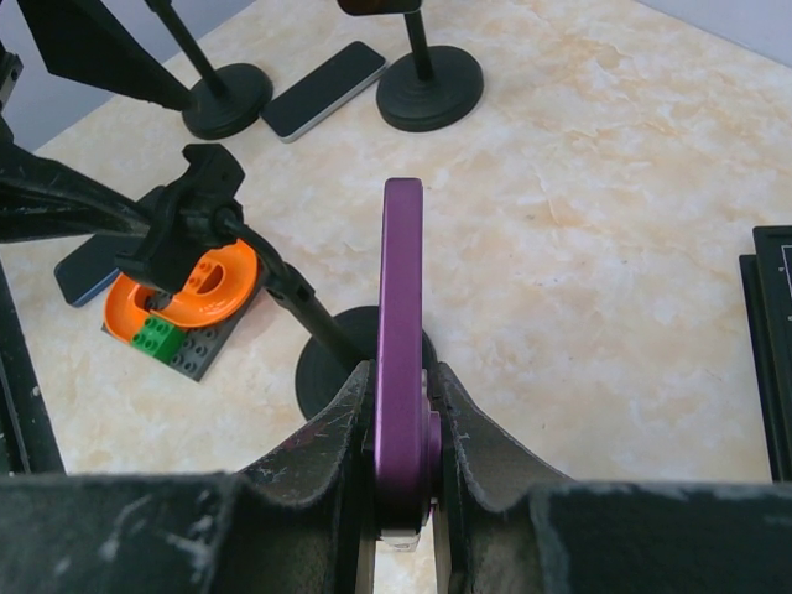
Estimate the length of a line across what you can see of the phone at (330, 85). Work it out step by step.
Actual size ≈ 14.4 cm
Endpoints: (273, 128), (377, 52)
Size in pixels = √((377 − 273)² + (128 − 52)²) = 129 px
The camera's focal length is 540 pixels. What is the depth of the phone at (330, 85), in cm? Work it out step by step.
Distance = focal length × actual size ÷ size in pixels = 540 × 14.4 ÷ 129 = 60.3 cm
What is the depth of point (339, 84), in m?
0.587
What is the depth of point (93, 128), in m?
0.678
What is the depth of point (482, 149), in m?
0.505
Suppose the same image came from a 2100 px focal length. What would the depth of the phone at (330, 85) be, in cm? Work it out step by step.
Distance = focal length × actual size ÷ size in pixels = 2100 × 14.4 ÷ 129 = 234.4 cm
